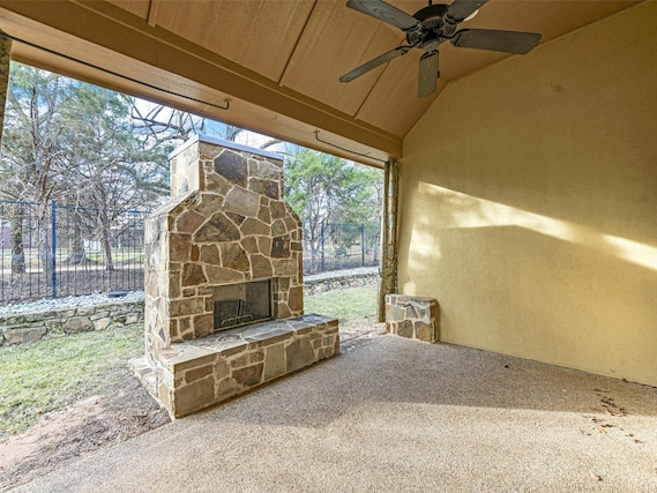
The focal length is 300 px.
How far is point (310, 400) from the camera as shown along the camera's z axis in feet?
8.30

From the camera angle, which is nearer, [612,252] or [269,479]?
[269,479]

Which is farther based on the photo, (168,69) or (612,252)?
(612,252)

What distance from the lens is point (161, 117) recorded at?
22.5 ft

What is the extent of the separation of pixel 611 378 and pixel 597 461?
157cm

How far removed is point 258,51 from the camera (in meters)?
2.59

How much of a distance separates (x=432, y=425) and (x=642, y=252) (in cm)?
251

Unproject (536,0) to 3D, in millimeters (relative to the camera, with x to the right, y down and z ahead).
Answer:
(1848, -2198, 2793)

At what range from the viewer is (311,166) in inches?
331

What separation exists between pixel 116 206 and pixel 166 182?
42.7 inches

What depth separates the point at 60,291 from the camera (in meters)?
4.31

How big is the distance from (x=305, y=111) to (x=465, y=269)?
272cm

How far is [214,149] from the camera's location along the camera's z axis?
9.70 feet

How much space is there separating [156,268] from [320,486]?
2239 millimetres

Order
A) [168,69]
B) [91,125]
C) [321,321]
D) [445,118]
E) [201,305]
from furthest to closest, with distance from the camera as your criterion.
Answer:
[91,125], [445,118], [321,321], [201,305], [168,69]

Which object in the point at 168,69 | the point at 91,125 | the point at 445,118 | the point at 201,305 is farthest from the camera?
the point at 91,125

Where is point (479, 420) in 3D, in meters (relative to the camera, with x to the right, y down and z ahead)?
(1.10, 1.28, 2.28)

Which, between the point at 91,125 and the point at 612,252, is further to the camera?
the point at 91,125

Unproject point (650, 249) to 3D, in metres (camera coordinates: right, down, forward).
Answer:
(2.87, 0.03, 2.84)

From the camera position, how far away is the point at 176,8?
81.7 inches

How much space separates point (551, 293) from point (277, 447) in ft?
10.3

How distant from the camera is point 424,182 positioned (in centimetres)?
432

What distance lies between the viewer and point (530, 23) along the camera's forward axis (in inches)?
121
